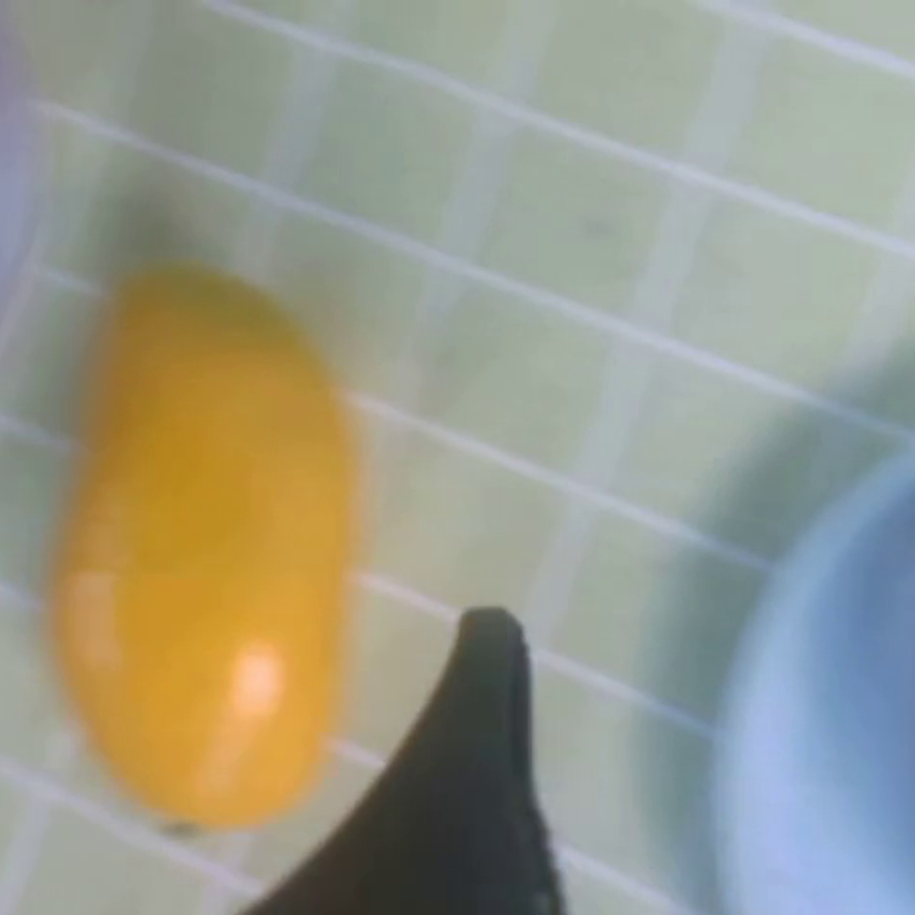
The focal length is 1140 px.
the yellow mango span: 12cm.
the yellow mango physical width: 6cm.
straight-line distance the yellow mango located at column 206, row 544 to the blue plate located at column 851, row 799: 15cm.
